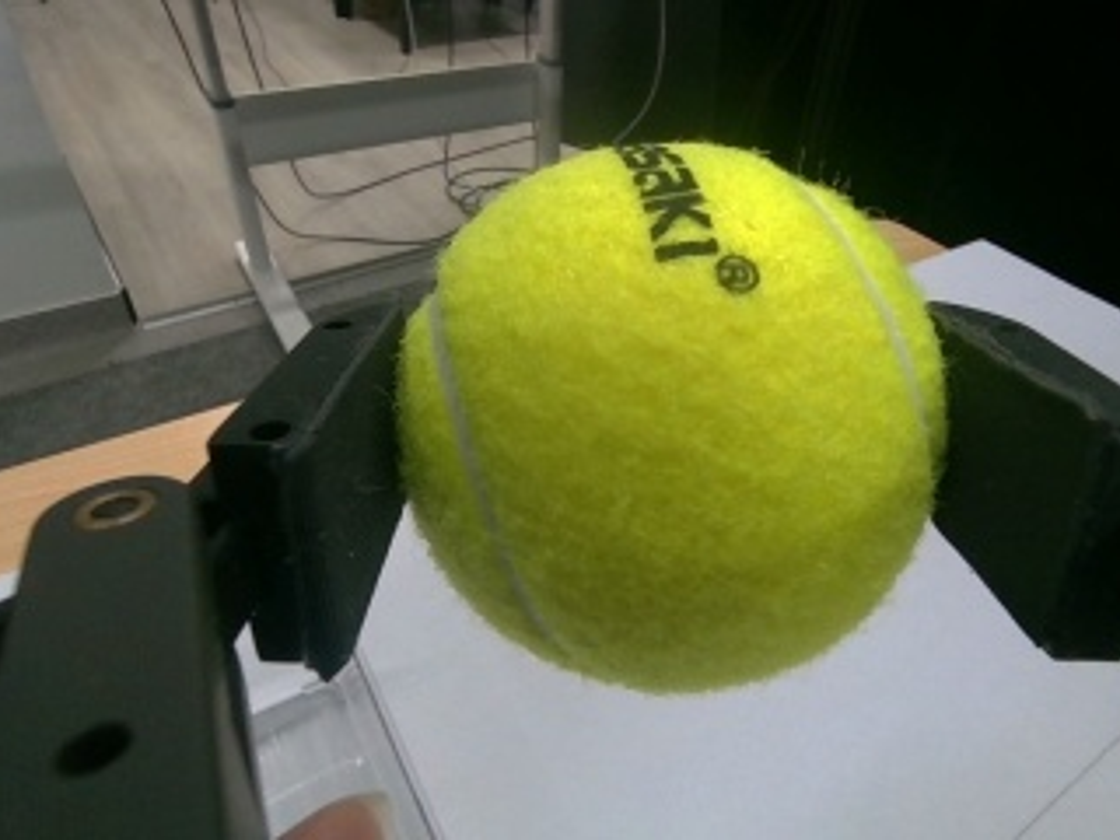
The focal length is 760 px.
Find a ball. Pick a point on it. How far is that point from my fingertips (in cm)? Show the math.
Where the fingertips would meet: pixel (646, 387), depth ≈ 10.8 cm
Ball: pixel (670, 414), depth ≈ 7.9 cm
Ahead = object depth - fingertip depth = 7.9 - 10.8 = -2.9 cm
Right of the fingertips ≈ 0.1 cm
Down from the fingertips ≈ 0.4 cm
Distance = √(ahead² + right² + down²) = √((-2.9)² + 0.1² + 0.4²) = 2.9 cm
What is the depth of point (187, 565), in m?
0.067
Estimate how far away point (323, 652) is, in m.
0.084
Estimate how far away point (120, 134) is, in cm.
245.5
